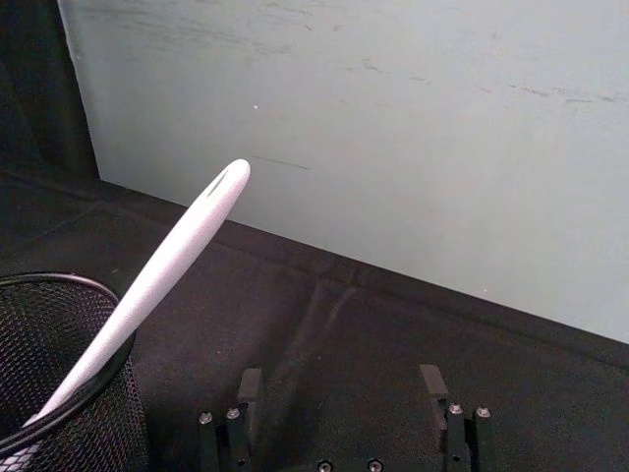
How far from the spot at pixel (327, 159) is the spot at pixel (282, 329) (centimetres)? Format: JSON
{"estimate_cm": 44}
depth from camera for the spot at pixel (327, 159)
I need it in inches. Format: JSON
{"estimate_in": 27}
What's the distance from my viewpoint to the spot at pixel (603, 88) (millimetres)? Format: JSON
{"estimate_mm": 487}
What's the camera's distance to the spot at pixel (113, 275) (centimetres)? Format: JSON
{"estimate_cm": 33}
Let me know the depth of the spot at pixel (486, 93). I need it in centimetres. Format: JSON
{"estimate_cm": 54}
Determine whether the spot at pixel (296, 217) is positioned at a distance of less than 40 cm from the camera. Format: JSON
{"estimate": false}
